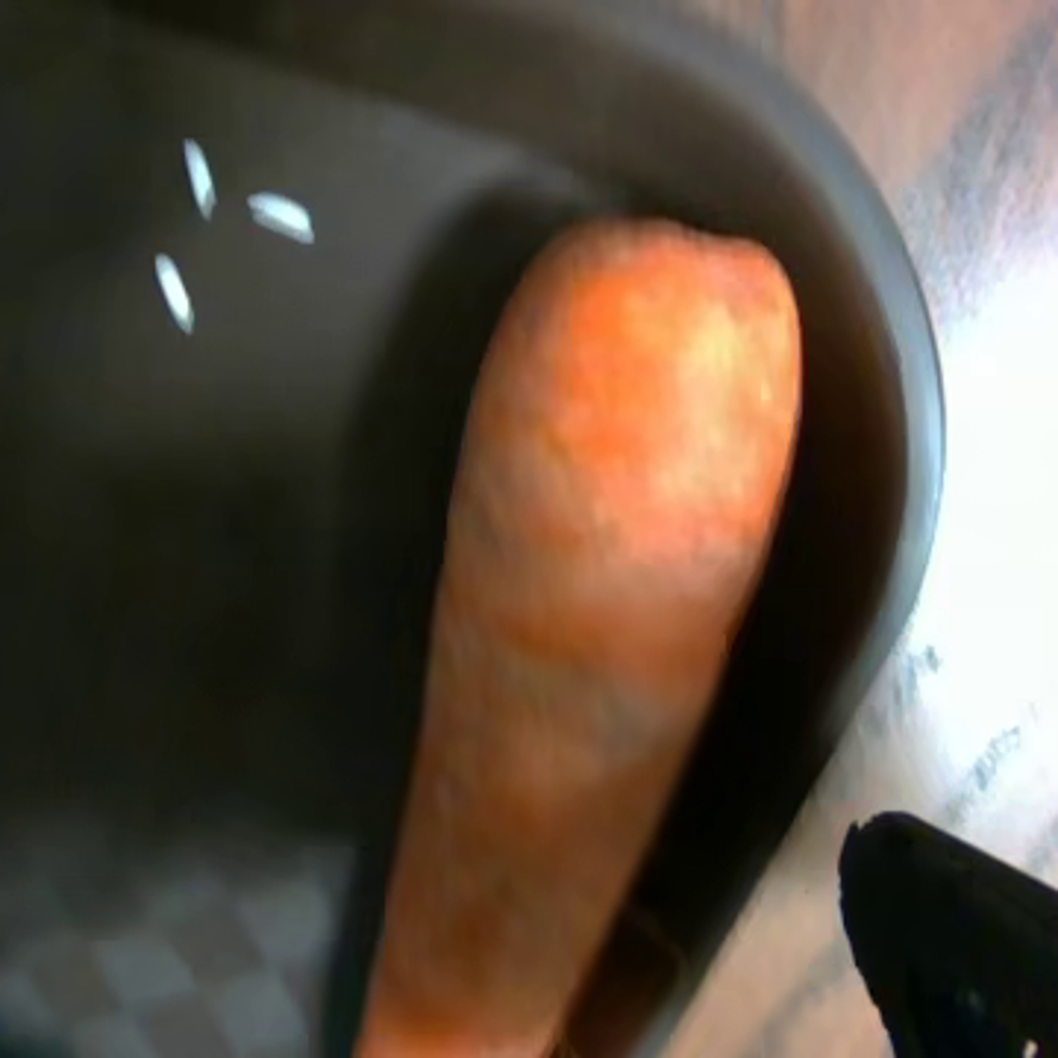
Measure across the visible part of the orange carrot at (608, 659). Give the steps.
Physical span ~ 2.7 cm
Edges: (434, 623), (719, 682)
Span in the image = sqrt((719 - 434)**2 + (682 - 623)**2) = 291 px
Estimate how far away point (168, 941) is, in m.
0.134
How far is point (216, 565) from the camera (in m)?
0.117
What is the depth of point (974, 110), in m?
0.091
